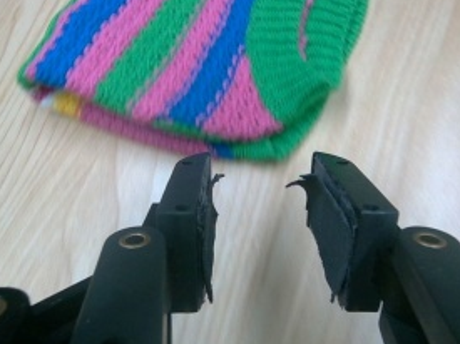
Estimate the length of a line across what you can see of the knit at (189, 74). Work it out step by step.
Physical size: about 15.1 cm
Opposite edges: (17, 74), (340, 74)
Size in pixels = 340 - 17 = 323 px
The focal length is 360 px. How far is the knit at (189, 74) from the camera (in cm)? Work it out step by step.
Distance = focal length * physical size / size in pixels = 360 * 15.1 / 323 = 16.8 cm
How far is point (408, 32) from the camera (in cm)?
16.6
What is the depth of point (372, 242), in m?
0.076
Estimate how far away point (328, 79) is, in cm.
14.9
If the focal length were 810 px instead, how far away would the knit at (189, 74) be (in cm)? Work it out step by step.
Distance = focal length * physical size / size in pixels = 810 * 15.1 / 323 = 37.9 cm
